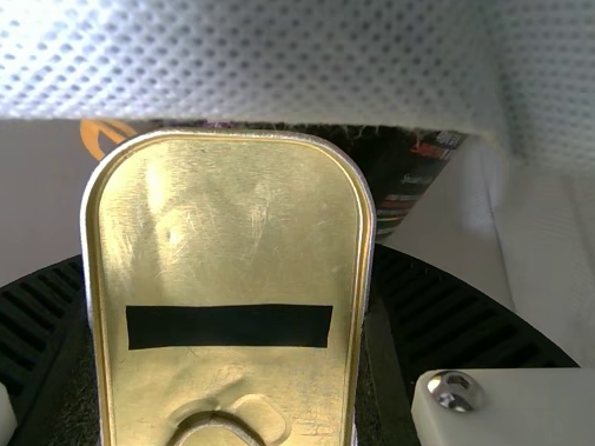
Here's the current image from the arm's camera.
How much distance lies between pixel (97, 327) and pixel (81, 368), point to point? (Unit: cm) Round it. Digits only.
1
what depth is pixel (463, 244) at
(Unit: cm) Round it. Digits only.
22
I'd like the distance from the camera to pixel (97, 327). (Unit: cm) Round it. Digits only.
9
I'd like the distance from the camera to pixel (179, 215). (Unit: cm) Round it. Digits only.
9
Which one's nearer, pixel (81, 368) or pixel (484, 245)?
pixel (81, 368)
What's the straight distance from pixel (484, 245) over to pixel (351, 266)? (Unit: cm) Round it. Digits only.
15
